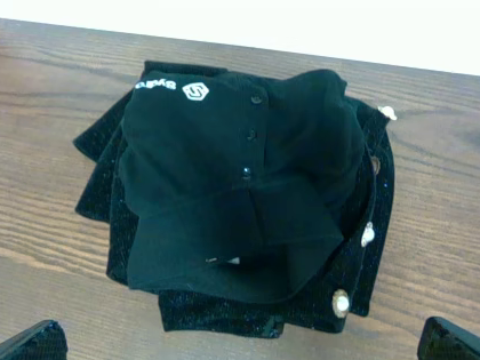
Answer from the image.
What's the left-right, up-down, front-back correction to get the jaws on the white logo at x=194, y=90?
left 3.8 cm, then up 1.5 cm, then forward 29.6 cm
How long is a straight line from the fingertips to the garment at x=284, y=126?
28.5 cm
